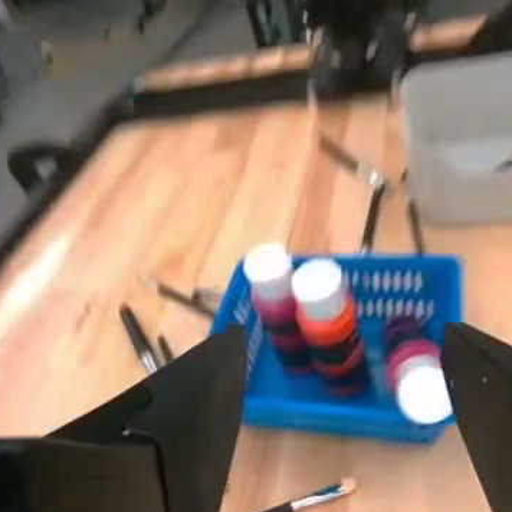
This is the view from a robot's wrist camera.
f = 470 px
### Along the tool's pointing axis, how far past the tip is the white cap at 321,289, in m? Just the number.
0.126

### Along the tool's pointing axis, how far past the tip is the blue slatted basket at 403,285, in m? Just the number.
0.200

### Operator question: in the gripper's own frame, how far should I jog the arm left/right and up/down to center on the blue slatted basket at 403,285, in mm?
right: 54, down: 68

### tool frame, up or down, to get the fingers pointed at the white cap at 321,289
down

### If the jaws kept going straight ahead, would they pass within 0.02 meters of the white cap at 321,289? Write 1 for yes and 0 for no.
0

